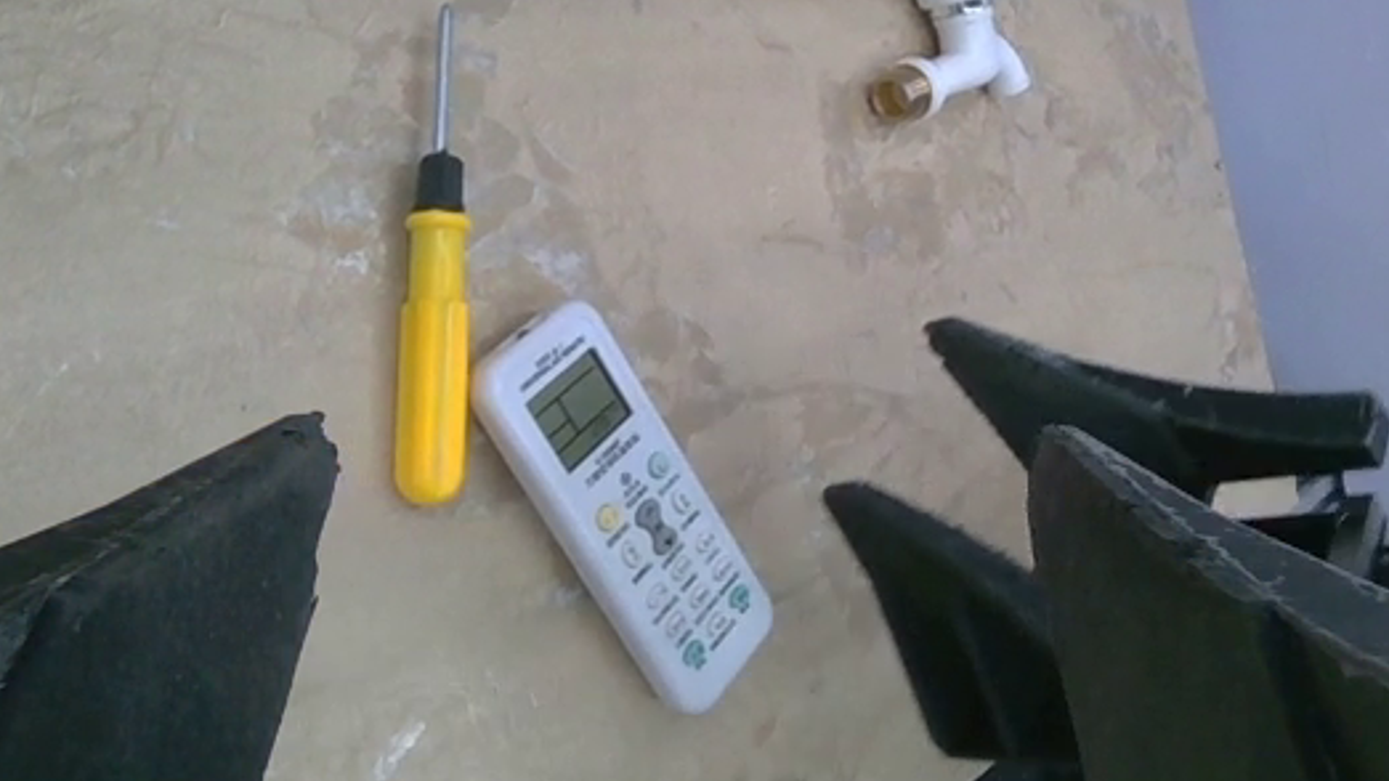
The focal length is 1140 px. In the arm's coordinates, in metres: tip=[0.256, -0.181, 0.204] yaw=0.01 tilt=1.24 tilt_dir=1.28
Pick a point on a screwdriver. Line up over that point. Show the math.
Screwdriver: pixel (431, 325)
Where the gripper would land: (198, 509)
Gap right in the image ≈ 0.051 m
Gap up in the image ≈ 0.052 m
Image right, in the arm's axes = (cos(yaw), sin(yaw)) = (cos(0.01), sin(0.01)) = (1.000, 0.010)
Image up, in the arm's axes = (-sin(yaw), cos(yaw)) = (-0.010, 1.000)
Move = gap right * image right + gap up * image up = 0.051 * (1.000, 0.010) + 0.052 * (-0.010, 1.000) = (0.050, 0.053) m
Target = tip + move = (0.256, -0.181) + (0.050, 0.053) = (0.306, -0.128) m
Distance to move = sqrt(0.050^2 + 0.053^2) = 0.073 m
Lined up already (within 0.02 m)? 0.073 >= 0.02, so no
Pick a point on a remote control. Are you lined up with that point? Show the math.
Remote control: pixel (564, 407)
Where the gripper would land: (198, 509)
Gap right in the image ≈ 0.092 m
Gap up in the image ≈ 0.034 m
Image right, in the arm's axes = (cos(yaw), sin(yaw)) = (cos(0.01), sin(0.01)) = (1.000, 0.010)
Image up, in the arm's axes = (-sin(yaw), cos(yaw)) = (-0.010, 1.000)
Move = gap right * image right + gap up * image up = 0.092 * (1.000, 0.010) + 0.034 * (-0.010, 1.000) = (0.092, 0.035) m
Target = tip + move = (0.256, -0.181) + (0.092, 0.035) = (0.348, -0.146) m
Distance to move = sqrt(0.092^2 + 0.035^2) = 0.098 m
Lined up (within 0.02 m)? 0.098 >= 0.02, so no
